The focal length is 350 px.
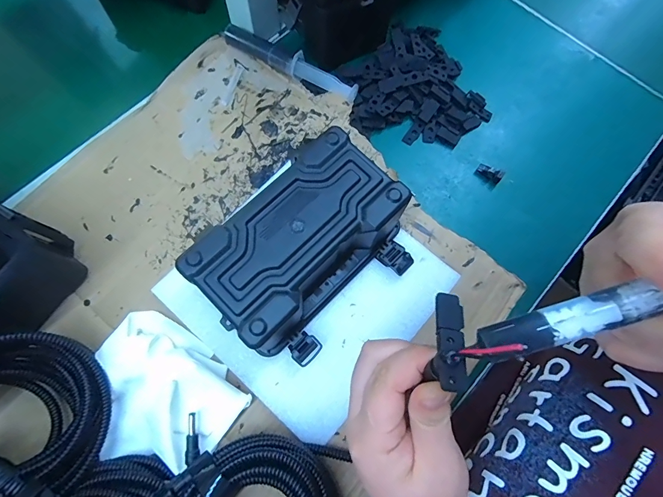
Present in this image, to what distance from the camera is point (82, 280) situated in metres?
0.322

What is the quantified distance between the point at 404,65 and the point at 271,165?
182 mm

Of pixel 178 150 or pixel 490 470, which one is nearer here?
pixel 490 470

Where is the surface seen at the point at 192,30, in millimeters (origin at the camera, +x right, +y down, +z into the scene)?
(-179, -280, 455)

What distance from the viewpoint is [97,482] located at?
0.254 meters

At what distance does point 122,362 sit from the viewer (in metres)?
0.295

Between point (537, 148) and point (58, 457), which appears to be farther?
point (537, 148)

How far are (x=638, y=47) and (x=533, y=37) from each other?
124mm

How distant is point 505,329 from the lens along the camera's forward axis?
16.2cm

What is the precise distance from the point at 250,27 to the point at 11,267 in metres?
0.320

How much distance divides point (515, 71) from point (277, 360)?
41.3cm

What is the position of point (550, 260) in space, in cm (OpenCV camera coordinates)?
(21.3, 1.1, 34.4)

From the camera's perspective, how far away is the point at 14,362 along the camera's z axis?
26.5cm

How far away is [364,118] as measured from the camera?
1.234ft

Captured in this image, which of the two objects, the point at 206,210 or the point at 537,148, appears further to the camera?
the point at 537,148

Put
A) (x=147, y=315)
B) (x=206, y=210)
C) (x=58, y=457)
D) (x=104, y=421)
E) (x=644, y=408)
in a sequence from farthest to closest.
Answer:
(x=206, y=210)
(x=147, y=315)
(x=104, y=421)
(x=58, y=457)
(x=644, y=408)

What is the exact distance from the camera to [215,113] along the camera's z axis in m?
0.380

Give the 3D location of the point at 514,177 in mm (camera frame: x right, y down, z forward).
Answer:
(193, -75, 373)

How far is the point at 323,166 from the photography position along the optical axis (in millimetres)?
267

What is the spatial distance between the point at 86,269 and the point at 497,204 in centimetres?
40.3

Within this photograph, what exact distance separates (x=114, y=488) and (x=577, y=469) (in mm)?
299

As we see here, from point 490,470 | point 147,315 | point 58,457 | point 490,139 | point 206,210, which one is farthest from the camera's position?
point 490,139

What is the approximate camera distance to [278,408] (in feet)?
0.963
